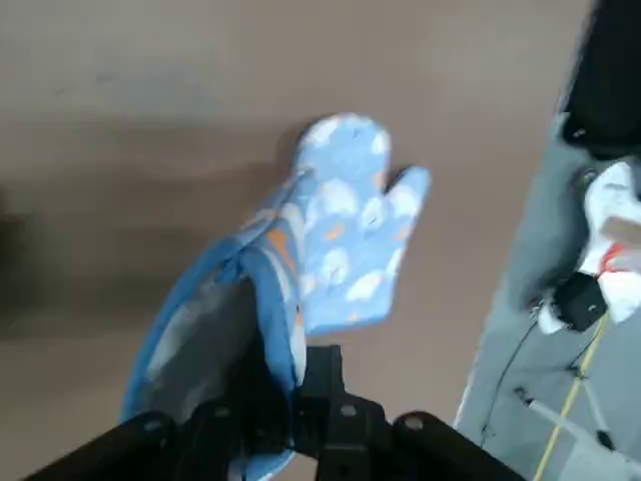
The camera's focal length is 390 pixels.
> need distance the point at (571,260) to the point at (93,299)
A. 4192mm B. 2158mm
B
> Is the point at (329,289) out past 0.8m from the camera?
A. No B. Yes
A
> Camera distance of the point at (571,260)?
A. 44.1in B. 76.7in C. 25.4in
B
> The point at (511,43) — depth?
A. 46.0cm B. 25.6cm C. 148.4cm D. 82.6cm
A
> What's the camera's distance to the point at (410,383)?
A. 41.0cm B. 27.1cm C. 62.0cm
C
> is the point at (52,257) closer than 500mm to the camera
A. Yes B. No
A
